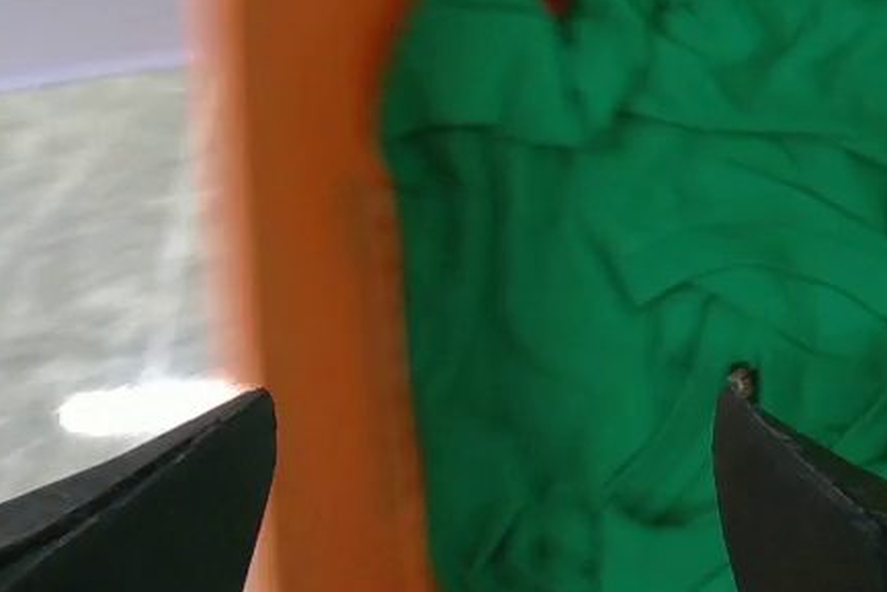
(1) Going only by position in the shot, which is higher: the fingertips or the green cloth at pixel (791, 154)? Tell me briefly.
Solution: The green cloth at pixel (791, 154) is higher in the shot.
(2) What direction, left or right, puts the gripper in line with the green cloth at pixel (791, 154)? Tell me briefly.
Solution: That's right.
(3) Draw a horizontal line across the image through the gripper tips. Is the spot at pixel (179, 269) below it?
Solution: No.
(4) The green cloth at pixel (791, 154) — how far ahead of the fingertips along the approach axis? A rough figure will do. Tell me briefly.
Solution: 16 cm ahead.
